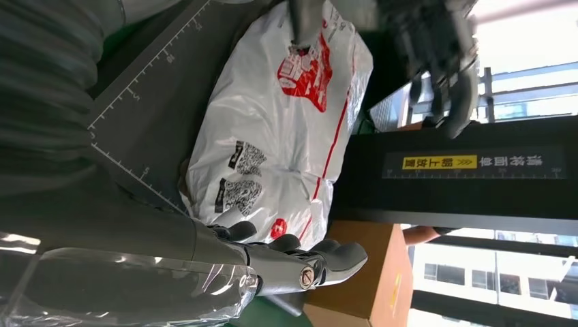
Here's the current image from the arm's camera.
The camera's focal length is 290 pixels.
Input: Would the spot at <378, 47> be farther from the viewpoint than the spot at <323, 293>?
[1] No
[2] Yes
Output: [2]
Input: How far into the scene is the spot at <279, 304>, counting from the camera?
[1] 69.2 cm
[2] 17.8 cm
[3] 9.0 cm
[4] 35.1 cm
Output: [4]
Input: Find the real distance, not the image one, between the spot at <279, 304> and the spot at <378, 47>.
[1] 97.8 cm
[2] 58.4 cm
[3] 34.9 cm
[4] 163.8 cm
Output: [2]
